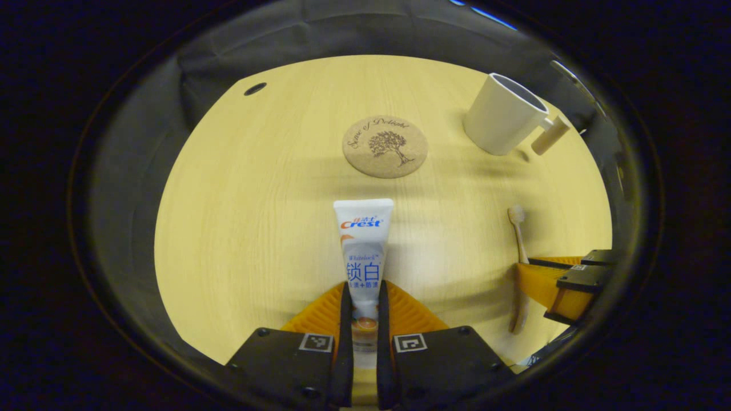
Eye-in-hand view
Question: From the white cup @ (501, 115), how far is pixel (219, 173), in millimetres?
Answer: Around 348mm.

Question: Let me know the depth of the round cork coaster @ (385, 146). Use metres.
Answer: It's roughly 0.174m from the lens.

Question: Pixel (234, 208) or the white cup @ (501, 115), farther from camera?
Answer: I think pixel (234, 208).

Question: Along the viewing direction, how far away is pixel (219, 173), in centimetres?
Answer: Approximately 18.1cm.

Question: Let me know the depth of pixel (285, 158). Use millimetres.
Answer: Roughly 182mm.

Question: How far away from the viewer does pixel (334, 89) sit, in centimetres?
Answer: It's 22.5cm away.

